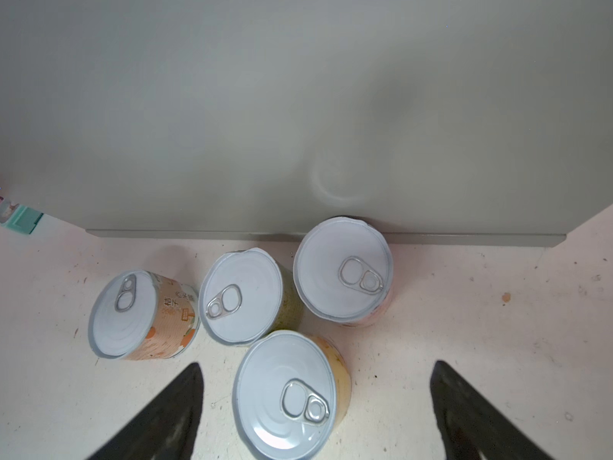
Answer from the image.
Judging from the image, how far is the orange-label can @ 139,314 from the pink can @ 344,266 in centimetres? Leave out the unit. 18.8
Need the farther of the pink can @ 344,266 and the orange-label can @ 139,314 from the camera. orange-label can
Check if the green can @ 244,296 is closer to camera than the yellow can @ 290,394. No.
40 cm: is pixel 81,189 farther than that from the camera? No.
